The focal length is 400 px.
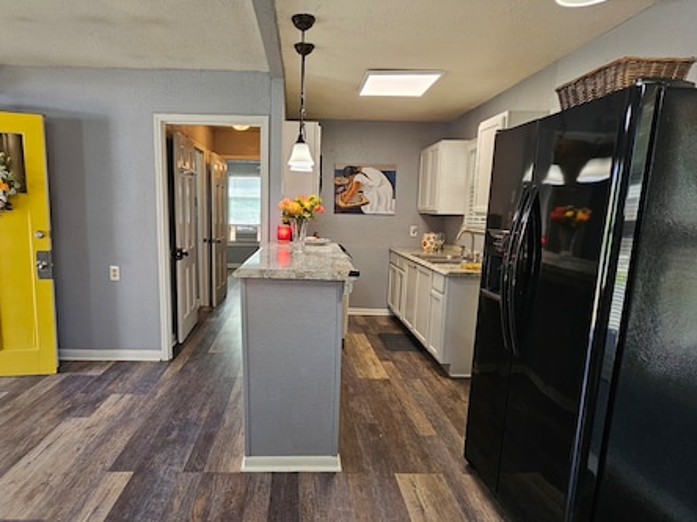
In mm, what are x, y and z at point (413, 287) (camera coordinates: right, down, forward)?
(642, 280, 4228)

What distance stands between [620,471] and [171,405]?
2.49m

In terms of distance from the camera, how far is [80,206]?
10.2ft

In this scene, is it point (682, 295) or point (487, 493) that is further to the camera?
point (487, 493)

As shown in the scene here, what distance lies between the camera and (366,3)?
2139 mm

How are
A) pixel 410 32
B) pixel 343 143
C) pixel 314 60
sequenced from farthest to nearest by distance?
pixel 343 143 → pixel 314 60 → pixel 410 32

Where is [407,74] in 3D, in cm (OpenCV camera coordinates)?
(43, -145, 321)

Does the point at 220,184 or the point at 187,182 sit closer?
the point at 187,182

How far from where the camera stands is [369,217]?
5.20 m

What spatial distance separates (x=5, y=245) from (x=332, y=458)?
114 inches

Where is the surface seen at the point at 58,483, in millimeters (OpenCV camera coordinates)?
(-1453, 1116, 1811)

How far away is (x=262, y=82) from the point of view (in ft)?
10.5

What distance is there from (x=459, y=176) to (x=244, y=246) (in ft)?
16.4

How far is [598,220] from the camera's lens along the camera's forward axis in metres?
1.38

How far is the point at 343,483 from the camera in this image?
202cm

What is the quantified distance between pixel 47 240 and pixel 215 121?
1626mm

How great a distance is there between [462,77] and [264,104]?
1613 mm

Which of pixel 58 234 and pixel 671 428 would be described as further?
pixel 58 234

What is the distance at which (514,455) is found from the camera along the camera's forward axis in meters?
1.81

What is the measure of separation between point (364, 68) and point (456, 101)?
138cm

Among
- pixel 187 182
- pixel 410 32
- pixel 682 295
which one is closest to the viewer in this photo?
pixel 682 295

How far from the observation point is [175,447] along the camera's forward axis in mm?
2190

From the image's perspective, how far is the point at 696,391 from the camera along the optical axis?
1407mm
